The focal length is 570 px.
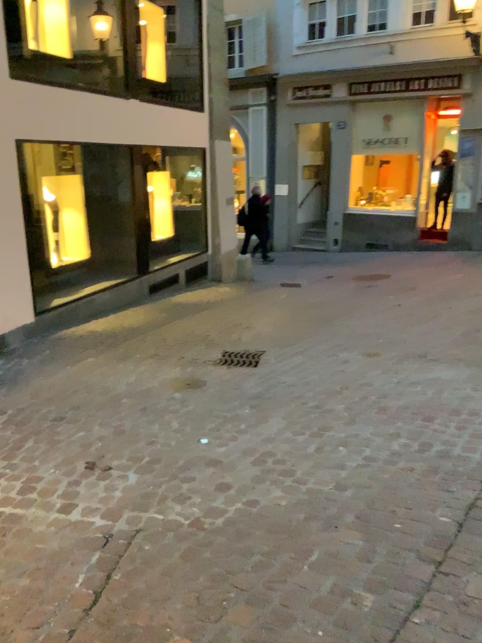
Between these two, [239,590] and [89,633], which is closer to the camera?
[89,633]

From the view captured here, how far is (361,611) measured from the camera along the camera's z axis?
75.0 inches

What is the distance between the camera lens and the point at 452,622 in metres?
1.83

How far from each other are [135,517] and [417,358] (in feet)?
9.81

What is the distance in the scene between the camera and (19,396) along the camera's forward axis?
4.06m

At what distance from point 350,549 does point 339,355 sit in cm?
283

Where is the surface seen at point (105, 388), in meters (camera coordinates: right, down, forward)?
(-1.00, 0.50, 4.25)

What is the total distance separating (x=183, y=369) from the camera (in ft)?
15.5

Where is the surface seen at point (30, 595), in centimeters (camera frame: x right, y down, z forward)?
(-76, 99, 207)

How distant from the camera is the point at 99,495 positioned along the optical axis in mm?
2755

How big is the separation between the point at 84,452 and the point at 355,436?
155 centimetres

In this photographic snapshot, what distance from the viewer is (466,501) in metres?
2.52

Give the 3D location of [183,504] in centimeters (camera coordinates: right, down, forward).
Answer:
(-27, 85, 267)

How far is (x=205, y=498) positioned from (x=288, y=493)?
397mm

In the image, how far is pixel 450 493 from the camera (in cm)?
260

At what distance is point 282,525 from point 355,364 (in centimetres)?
246

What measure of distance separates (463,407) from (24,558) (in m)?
2.70

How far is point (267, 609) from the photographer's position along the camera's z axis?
1.95 meters

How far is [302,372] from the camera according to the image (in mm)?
4608
